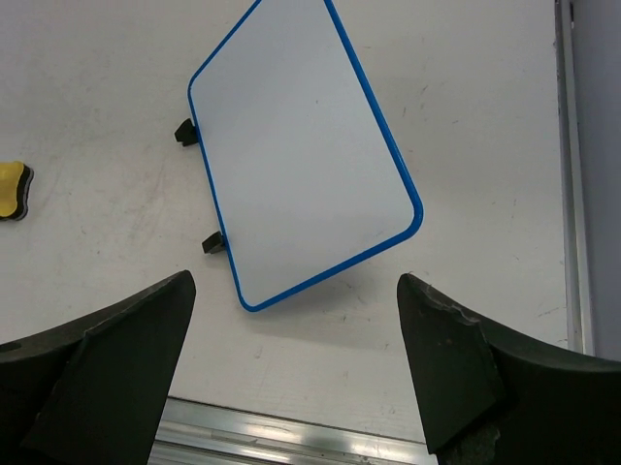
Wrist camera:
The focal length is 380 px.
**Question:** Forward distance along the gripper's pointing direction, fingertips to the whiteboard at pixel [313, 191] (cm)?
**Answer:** 16.1 centimetres along the approach axis.

